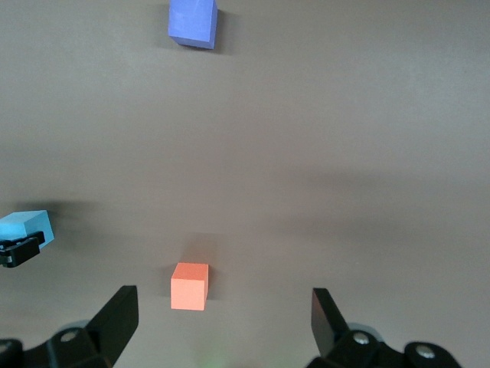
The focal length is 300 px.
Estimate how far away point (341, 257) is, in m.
0.58
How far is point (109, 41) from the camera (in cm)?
47.2
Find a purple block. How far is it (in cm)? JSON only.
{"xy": [192, 21], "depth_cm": 41.3}
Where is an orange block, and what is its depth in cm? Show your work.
Position in the image: (189, 286)
Edges: (188, 310), (190, 262)
Size in the image = sqrt((190 - 188)**2 + (310 - 262)**2) = 48 px
Real size ~ 8.6 cm
Distance from the camera = focal length * real size / size in the image = 300 * 8.6 / 48 = 53.8 cm
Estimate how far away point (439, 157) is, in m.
0.53
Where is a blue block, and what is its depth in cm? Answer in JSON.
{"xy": [27, 227], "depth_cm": 50.0}
